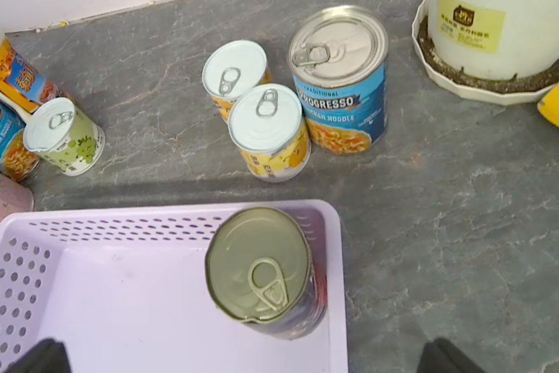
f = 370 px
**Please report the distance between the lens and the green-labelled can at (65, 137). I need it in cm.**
I'd say 44.4 centimetres.

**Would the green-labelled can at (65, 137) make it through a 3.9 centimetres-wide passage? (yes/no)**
no

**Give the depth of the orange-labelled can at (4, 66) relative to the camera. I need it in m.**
The orange-labelled can at (4, 66) sits about 0.447 metres away.

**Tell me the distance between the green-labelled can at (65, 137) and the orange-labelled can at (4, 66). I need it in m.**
I'd say 0.110 metres.

